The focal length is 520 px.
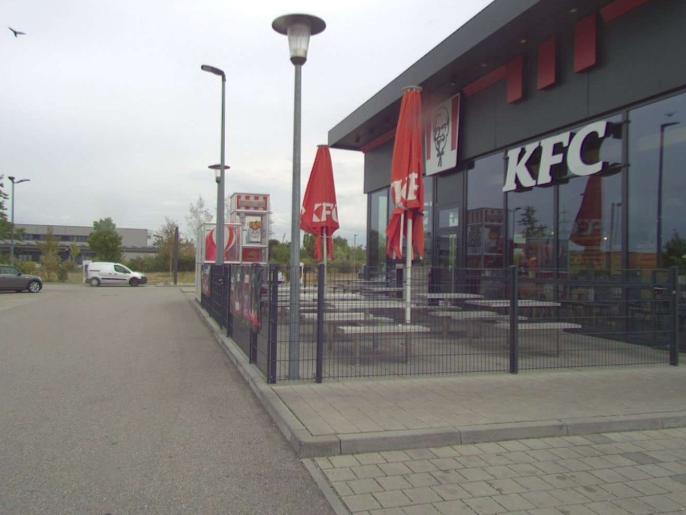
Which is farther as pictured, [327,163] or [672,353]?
[327,163]

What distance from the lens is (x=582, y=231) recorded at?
15688 mm

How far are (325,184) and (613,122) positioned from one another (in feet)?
19.9

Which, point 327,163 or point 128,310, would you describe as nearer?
point 327,163

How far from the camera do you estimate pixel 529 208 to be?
38.0m

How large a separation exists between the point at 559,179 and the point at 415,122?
4.15 meters

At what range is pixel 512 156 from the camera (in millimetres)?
12282

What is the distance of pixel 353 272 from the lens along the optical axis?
228 ft

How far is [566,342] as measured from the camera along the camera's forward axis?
944 cm

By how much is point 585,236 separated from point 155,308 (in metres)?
13.2

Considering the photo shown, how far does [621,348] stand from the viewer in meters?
9.01

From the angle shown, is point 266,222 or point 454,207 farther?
point 266,222

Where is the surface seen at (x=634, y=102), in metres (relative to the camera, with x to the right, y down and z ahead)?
(5.02, -2.63, 9.52)

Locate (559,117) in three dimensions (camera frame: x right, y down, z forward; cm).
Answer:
(438, -279, 1108)

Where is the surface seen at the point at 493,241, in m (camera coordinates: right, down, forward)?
(5.95, -0.64, 21.46)

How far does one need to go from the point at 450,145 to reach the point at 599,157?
480 centimetres

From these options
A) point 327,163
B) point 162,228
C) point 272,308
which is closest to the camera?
point 272,308

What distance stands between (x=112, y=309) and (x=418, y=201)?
12188mm

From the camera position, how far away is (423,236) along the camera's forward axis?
8.66 metres

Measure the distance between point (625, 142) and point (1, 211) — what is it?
29673mm

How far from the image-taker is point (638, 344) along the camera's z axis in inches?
370

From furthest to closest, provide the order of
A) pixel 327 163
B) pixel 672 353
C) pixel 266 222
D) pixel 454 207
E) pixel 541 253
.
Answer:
pixel 541 253
pixel 266 222
pixel 454 207
pixel 327 163
pixel 672 353

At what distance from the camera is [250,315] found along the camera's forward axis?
257 inches
